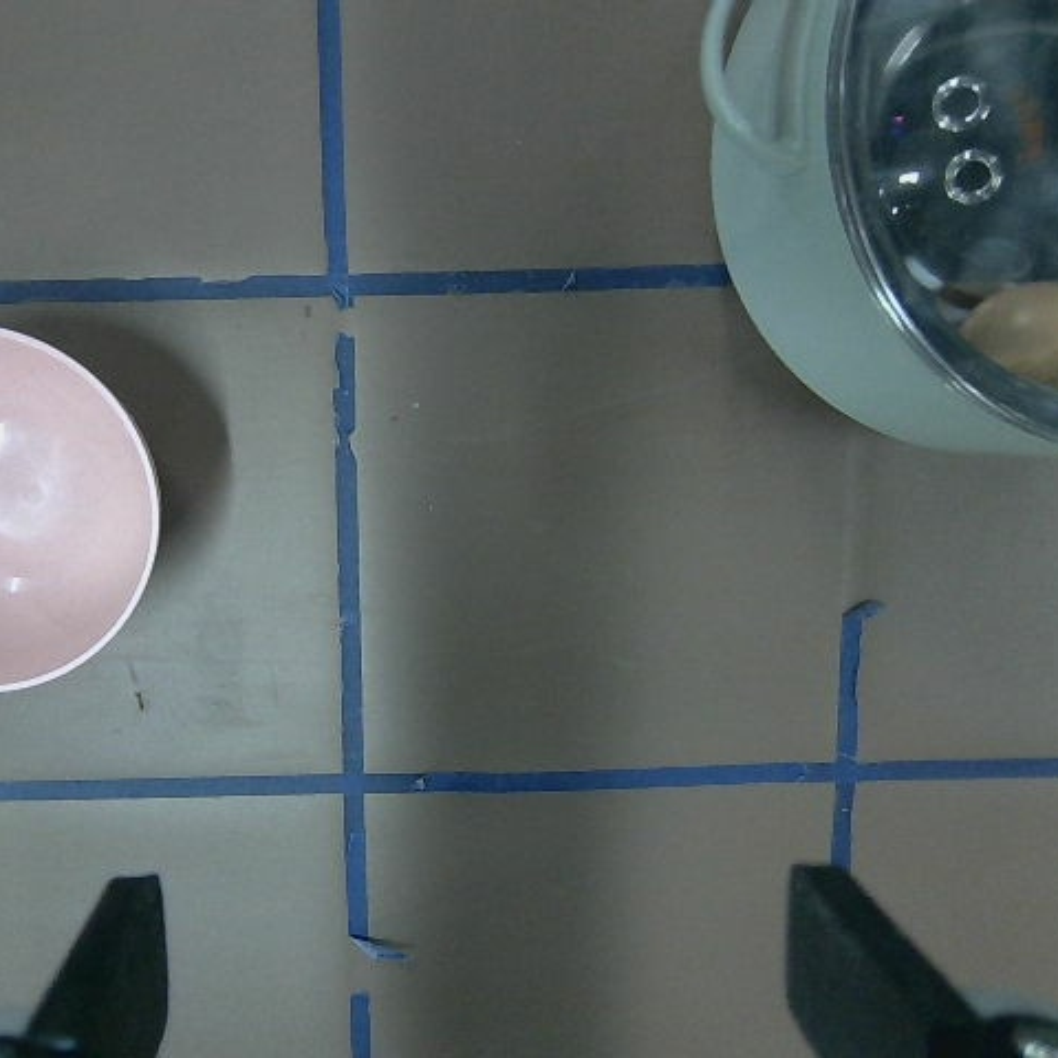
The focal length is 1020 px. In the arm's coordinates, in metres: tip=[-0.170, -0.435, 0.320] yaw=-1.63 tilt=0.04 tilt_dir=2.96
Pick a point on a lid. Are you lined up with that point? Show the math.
Lid: at (959, 98)
Spot straight below the gripper: (419, 554)
Gap right in the picture: about 0.217 m
Gap up in the picture: about 0.191 m
Picture right, in the arm's axes = (cos(yaw), sin(yaw)) = (cos(-1.63), sin(-1.63)) = (-0.059, -0.998)
Picture up, in the arm's axes = (-sin(yaw), cos(yaw)) = (0.998, -0.059)
Move = gap right * picture right + gap up * picture up = 0.217 * (-0.059, -0.998) + 0.191 * (0.998, -0.059) = (0.178, -0.228) m
New position = tip + move = (-0.170, -0.435) + (0.178, -0.228) = (0.008, -0.663) m
Distance to move = sqrt(0.178^2 + (-0.228)^2) = 0.289 m
Lined up (within 0.02 m)? 0.289 >= 0.02, so no
